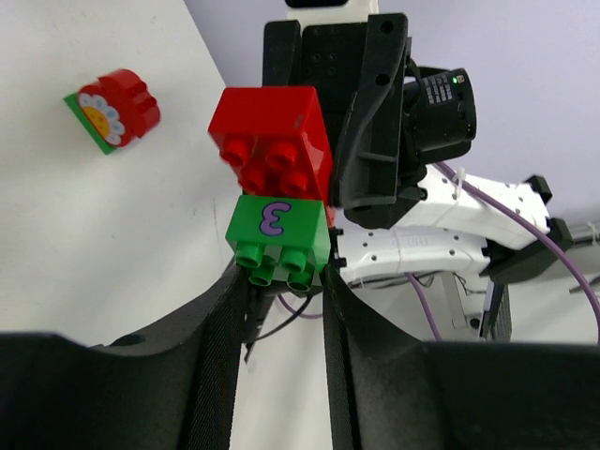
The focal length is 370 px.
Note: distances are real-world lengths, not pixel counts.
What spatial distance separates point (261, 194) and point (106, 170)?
303 millimetres

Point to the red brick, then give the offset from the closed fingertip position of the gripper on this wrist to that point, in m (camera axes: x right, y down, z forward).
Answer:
(272, 141), offset (-0.002, -0.044, -0.037)

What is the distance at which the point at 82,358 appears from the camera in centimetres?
3.8

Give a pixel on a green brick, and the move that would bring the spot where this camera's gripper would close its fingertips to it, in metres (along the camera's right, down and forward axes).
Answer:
(278, 230), offset (-0.001, -0.017, -0.026)

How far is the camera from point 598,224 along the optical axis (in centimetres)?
69.7

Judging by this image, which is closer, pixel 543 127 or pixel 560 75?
pixel 560 75

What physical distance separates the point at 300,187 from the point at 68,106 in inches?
13.14

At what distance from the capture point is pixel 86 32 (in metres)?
0.395

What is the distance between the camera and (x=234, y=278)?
124 millimetres

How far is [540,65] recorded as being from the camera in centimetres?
58.7

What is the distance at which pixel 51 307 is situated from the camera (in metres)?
0.288

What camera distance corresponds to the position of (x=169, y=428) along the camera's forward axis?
0.063 meters

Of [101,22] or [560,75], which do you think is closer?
[101,22]

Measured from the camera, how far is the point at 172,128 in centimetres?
48.9

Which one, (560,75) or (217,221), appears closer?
(217,221)

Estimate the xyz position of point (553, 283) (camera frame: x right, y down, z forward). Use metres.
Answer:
(0.628, 0.139, 0.894)

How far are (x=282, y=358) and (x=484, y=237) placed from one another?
0.369 m

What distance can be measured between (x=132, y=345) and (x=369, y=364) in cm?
4.3

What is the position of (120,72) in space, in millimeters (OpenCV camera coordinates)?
(-167, -145, 341)
